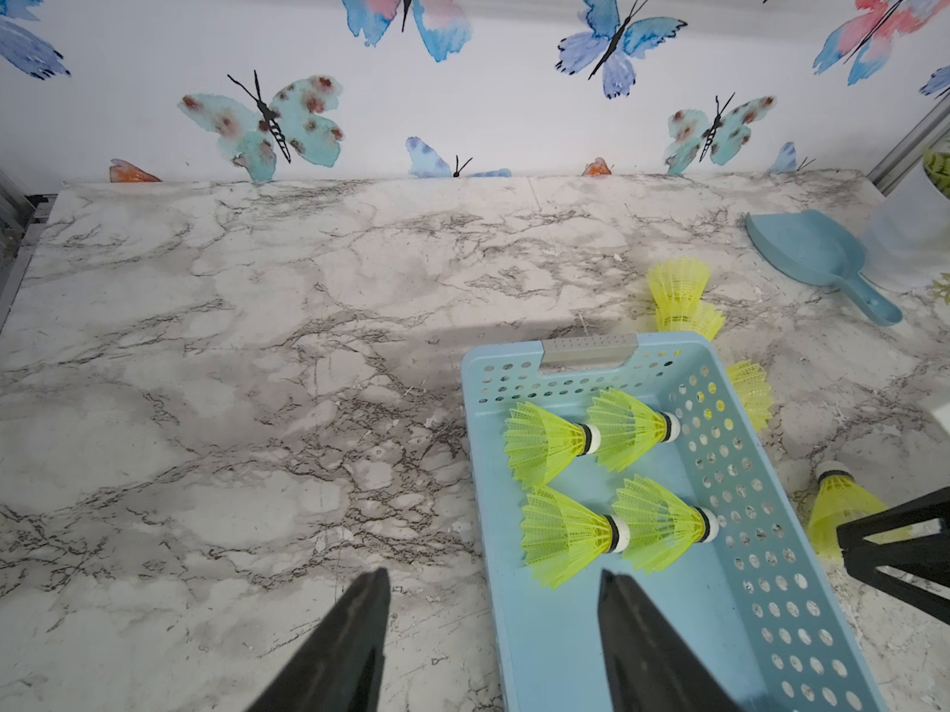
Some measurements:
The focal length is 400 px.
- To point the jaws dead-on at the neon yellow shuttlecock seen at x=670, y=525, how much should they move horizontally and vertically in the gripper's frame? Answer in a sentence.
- It's 5.3 inches right and 5.9 inches down in the gripper's frame.
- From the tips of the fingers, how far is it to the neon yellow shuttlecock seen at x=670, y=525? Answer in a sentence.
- I estimate 9.9 inches.
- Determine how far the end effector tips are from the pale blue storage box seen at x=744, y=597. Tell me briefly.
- About 12.2 inches straight-line.
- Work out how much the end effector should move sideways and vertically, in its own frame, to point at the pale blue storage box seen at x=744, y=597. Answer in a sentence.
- The alignment correction needed for the pale blue storage box seen at x=744, y=597 in the tool frame is 7.7 inches right and 7.9 inches down.
